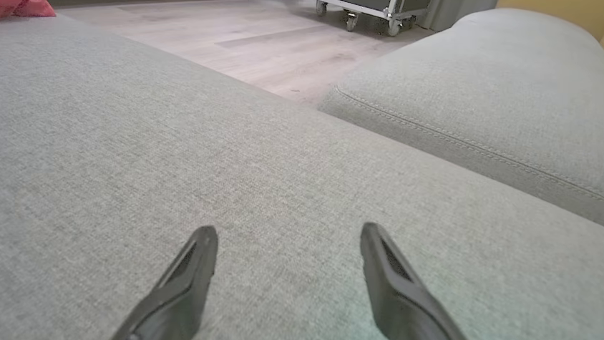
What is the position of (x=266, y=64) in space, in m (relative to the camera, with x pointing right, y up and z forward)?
(-0.158, 0.463, 1.606)

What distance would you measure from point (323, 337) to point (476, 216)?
4.73 inches

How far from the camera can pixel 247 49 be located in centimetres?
172.2

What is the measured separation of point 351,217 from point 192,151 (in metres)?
0.085

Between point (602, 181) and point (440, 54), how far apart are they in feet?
1.086

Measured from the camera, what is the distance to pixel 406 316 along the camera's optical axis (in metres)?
0.074

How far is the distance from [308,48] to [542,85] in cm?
153.3

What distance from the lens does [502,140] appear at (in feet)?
1.317

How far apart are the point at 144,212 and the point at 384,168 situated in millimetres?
137

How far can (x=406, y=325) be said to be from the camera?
2.87 inches

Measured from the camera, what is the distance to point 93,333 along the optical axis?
0.089m

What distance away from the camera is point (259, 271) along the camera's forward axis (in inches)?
4.63

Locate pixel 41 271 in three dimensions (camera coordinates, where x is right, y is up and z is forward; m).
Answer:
(-0.081, -0.031, 0.102)

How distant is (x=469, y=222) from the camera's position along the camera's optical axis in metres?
0.177

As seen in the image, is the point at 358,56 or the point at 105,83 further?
the point at 358,56

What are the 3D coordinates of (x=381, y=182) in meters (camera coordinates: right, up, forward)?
(0.043, -0.007, 0.192)

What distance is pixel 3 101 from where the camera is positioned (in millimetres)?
186

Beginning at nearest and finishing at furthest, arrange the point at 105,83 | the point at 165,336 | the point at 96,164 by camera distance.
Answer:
1. the point at 165,336
2. the point at 96,164
3. the point at 105,83

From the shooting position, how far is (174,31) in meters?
1.781

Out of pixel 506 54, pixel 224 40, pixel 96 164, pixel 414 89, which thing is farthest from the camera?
pixel 224 40

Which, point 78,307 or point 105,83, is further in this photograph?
point 105,83

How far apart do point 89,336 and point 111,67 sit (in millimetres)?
230

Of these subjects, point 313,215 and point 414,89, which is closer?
point 313,215
